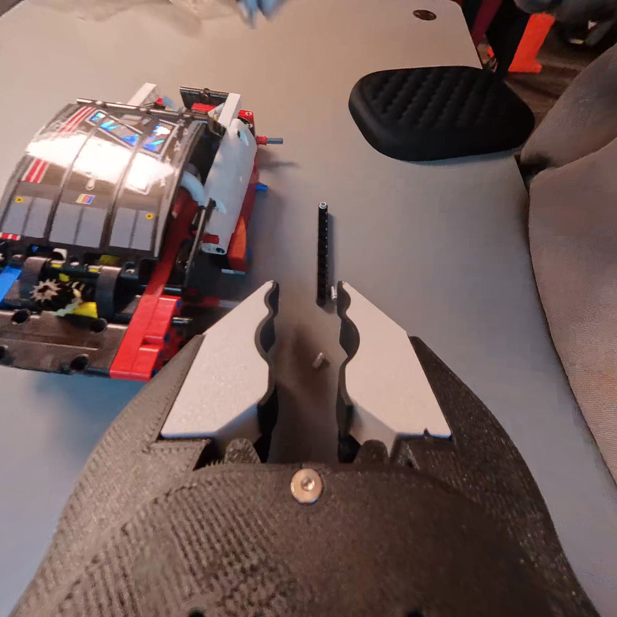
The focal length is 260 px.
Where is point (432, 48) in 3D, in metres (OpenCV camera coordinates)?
(0.166, -0.348, 0.346)

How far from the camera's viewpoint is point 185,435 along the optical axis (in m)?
0.063

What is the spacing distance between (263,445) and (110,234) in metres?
0.125

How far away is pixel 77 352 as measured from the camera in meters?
0.105

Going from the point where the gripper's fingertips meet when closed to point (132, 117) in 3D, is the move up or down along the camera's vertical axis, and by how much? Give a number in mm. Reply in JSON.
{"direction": "up", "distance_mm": 86}

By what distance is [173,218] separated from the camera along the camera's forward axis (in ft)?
0.450

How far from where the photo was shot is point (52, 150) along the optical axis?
0.397ft

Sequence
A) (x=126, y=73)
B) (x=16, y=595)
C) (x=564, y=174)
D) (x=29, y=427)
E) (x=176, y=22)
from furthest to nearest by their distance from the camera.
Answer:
(x=176, y=22), (x=126, y=73), (x=564, y=174), (x=29, y=427), (x=16, y=595)

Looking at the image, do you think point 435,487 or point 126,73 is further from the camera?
point 126,73

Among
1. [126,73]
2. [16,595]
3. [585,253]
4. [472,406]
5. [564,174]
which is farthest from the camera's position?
[126,73]

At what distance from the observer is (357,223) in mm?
209

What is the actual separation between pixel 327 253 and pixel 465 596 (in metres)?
0.176

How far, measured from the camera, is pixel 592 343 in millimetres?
162

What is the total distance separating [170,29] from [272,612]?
1.647ft

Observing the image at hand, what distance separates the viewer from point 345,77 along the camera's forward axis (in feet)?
0.985

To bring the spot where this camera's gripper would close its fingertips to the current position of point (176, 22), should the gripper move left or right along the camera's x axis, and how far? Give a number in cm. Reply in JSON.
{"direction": "left", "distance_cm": 16.5}

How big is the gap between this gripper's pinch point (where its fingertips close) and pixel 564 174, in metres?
0.216

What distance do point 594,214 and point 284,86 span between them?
303 millimetres

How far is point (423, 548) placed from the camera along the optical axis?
0.043 m

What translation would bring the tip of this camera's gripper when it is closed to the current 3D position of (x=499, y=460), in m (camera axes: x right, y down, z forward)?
(0.043, 0.048, -0.094)

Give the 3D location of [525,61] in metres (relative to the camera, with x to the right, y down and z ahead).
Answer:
(1.516, -1.723, 1.808)

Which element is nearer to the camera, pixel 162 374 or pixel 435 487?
pixel 435 487

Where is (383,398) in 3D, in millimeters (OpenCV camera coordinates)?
(21, 25, 72)

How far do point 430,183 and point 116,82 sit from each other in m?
0.329

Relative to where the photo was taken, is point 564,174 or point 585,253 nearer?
point 585,253

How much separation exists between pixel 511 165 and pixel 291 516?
0.341 m

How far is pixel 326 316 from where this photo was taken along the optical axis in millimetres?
173
